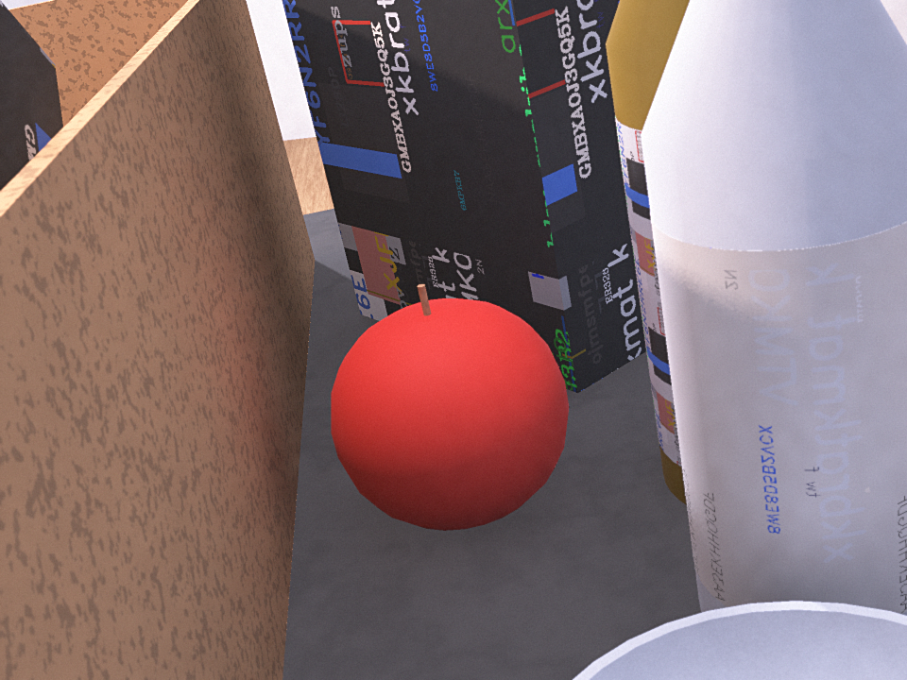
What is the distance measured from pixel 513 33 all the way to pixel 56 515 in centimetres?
25.9

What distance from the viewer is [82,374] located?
0.21 metres

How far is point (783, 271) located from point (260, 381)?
0.21 metres

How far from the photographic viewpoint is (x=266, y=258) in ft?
1.54

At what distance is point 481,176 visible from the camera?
43.5cm

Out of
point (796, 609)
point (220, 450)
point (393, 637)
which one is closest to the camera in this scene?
point (796, 609)

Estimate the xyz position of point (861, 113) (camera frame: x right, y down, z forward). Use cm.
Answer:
(8.3, -4.6, 22.7)

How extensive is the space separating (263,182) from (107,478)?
310 mm

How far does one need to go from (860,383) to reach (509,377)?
119 mm

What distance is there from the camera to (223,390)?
0.33 meters

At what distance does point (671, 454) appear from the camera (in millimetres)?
362

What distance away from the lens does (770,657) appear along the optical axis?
10.27 inches

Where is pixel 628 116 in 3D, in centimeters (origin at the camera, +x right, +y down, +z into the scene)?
(4.9, -6.3, 31.4)

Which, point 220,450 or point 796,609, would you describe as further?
point 220,450

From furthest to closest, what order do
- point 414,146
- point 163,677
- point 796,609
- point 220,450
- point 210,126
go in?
point 414,146 > point 210,126 > point 220,450 > point 796,609 > point 163,677

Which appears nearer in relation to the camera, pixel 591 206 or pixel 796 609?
pixel 796 609

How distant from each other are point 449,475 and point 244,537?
6.4 centimetres

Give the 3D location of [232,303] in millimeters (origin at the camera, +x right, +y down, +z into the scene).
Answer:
(-74, -12, 373)

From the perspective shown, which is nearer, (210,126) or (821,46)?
(821,46)

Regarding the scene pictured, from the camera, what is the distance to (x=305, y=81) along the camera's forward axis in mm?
509

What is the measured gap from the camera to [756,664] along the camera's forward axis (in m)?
0.26

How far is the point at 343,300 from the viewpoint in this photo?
584mm

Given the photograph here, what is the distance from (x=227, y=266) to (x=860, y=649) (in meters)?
0.23
